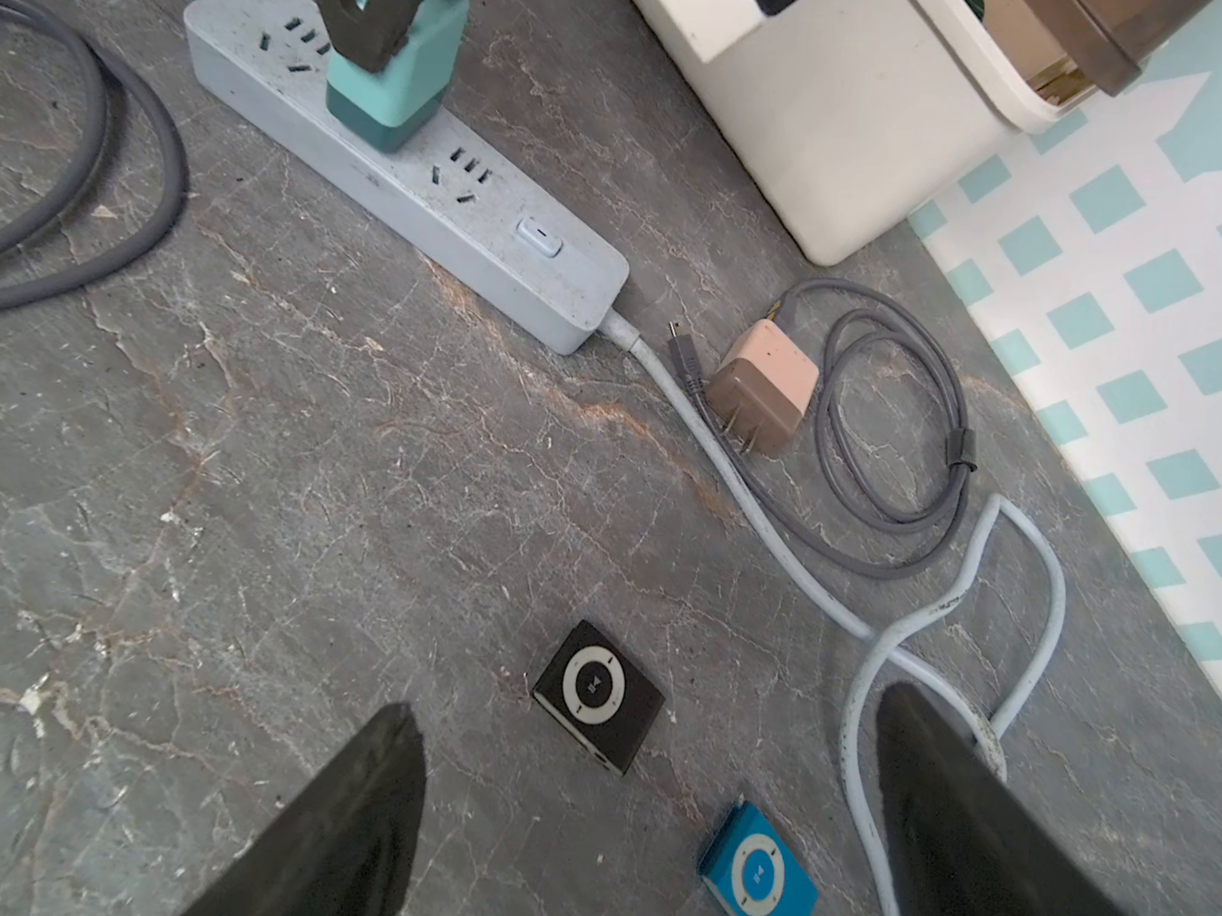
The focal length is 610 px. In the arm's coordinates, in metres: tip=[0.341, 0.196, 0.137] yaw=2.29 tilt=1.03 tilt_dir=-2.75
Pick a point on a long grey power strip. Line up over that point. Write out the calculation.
Long grey power strip: at (448, 192)
Spot straight below the gripper: (451, 746)
Error right in the image ≈ -0.036 m
Error up in the image ≈ 0.173 m
Image right, in the arm's axes = (cos(yaw), sin(yaw)) = (cos(2.29), sin(2.29)) = (-0.659, 0.752)
Image up, in the arm's axes = (-sin(yaw), cos(yaw)) = (-0.752, -0.659)
Move = error right * image right + error up * image up = -0.036 * (-0.659, 0.752) + 0.173 * (-0.752, -0.659) = (-0.106, -0.141) m
Target = tip + move = (0.341, 0.196) + (-0.106, -0.141) = (0.235, 0.055) m
Distance to move = sqrt((-0.106)^2 + (-0.141)^2) = 0.176 m
Lined up before moving (within 0.02 m)? 0.176 >= 0.02, so no
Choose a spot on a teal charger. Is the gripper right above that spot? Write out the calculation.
Teal charger: at (381, 105)
Spot straight below the gripper: (451, 746)
Error right in the image ≈ -0.063 m
Error up in the image ≈ 0.174 m
Image right, in the arm's axes = (cos(yaw), sin(yaw)) = (cos(2.29), sin(2.29)) = (-0.659, 0.752)
Image up, in the arm's axes = (-sin(yaw), cos(yaw)) = (-0.752, -0.659)
Move = error right * image right + error up * image up = -0.063 * (-0.659, 0.752) + 0.174 * (-0.752, -0.659) = (-0.089, -0.162) m
Target = tip + move = (0.341, 0.196) + (-0.089, -0.162) = (0.252, 0.034) m
Distance to move = sqrt((-0.089)^2 + (-0.162)^2) = 0.185 m
Lined up (within 0.02 m)? 0.185 >= 0.02, so no
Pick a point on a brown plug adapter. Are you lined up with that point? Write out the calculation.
Brown plug adapter: at (763, 385)
Spot straight below the gripper: (451, 746)
Error right in the image ≈ 0.111 m
Error up in the image ≈ 0.136 m
Image right, in the arm's axes = (cos(yaw), sin(yaw)) = (cos(2.29), sin(2.29)) = (-0.659, 0.752)
Image up, in the arm's axes = (-sin(yaw), cos(yaw)) = (-0.752, -0.659)
Move = error right * image right + error up * image up = 0.111 * (-0.659, 0.752) + 0.136 * (-0.752, -0.659) = (-0.175, -0.006) m
Target = tip + move = (0.341, 0.196) + (-0.175, -0.006) = (0.166, 0.190) m
Distance to move = sqrt((-0.175)^2 + (-0.006)^2) = 0.175 m
Lined up (within 0.02 m)? 0.175 >= 0.02, so no
